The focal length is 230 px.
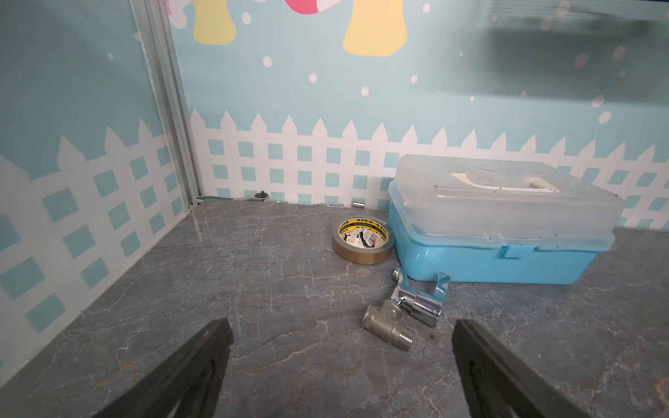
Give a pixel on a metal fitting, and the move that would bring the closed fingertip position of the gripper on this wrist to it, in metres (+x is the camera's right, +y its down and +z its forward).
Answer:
(388, 326), offset (0.052, 0.068, 0.143)

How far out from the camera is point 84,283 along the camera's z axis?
30.2cm

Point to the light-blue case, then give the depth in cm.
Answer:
(499, 230), 28.0 cm

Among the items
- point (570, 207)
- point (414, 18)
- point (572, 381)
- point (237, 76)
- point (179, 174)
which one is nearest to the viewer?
point (572, 381)

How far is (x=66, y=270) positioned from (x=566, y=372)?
56.4 cm

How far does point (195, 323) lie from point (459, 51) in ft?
1.752

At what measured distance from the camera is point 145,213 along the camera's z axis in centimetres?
39.7

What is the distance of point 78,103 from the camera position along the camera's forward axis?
0.286 m

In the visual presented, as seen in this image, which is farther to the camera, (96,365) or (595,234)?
(595,234)

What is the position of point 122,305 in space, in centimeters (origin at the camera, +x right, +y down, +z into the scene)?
(-24.4, 10.9, 26.4)

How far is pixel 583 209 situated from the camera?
27.7cm

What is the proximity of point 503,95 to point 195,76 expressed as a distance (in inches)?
22.09

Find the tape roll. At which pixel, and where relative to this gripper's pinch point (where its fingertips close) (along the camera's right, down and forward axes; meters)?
(362, 240), offset (0.040, 0.006, 0.275)

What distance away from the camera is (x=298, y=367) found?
0.725 feet

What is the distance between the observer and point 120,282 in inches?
11.44

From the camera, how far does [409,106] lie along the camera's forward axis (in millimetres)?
437

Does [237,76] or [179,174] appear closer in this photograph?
[237,76]

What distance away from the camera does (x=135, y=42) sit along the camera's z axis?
36.1cm

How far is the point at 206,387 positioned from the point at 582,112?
0.656 metres

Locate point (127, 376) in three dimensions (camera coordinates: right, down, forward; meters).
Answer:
(-0.185, 0.144, 0.206)
